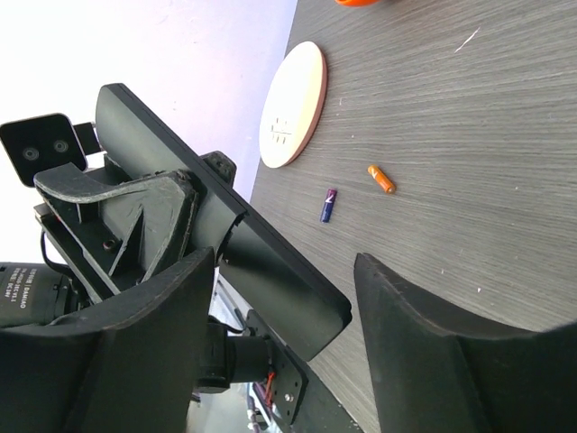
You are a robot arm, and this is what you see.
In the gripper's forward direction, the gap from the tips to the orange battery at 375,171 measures 8 inches.
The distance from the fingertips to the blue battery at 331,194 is 12 inches.
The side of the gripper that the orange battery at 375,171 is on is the right.
